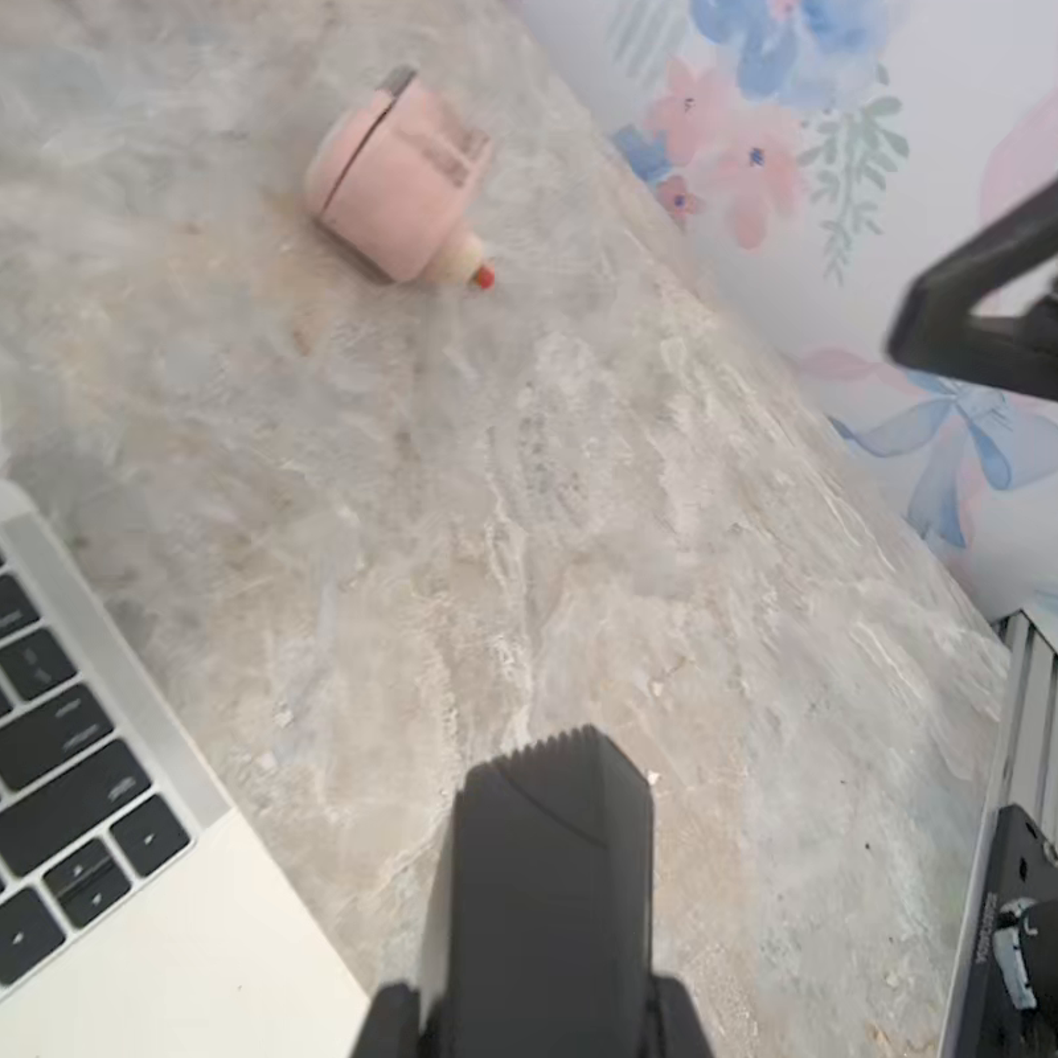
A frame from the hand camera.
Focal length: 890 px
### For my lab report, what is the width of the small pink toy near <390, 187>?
Something like 9.2 centimetres.

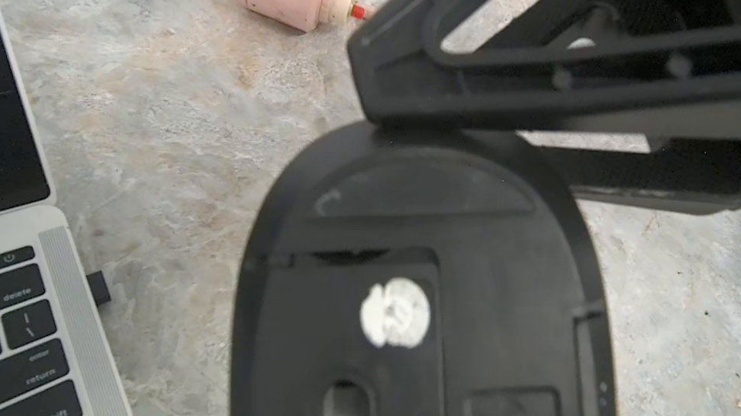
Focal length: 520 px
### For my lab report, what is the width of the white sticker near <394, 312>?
Something like 1.0 centimetres.

